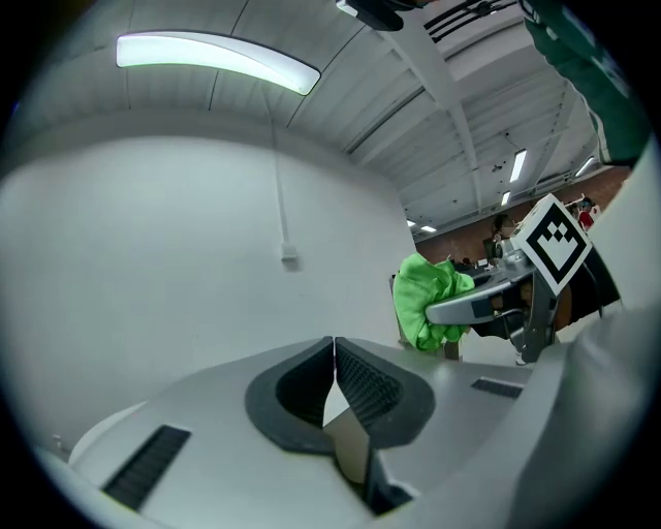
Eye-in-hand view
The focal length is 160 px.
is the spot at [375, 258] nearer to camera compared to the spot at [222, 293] nope
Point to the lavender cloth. I don't see any lavender cloth in this image.
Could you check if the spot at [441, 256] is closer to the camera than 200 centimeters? nope
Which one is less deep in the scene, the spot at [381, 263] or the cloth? the cloth
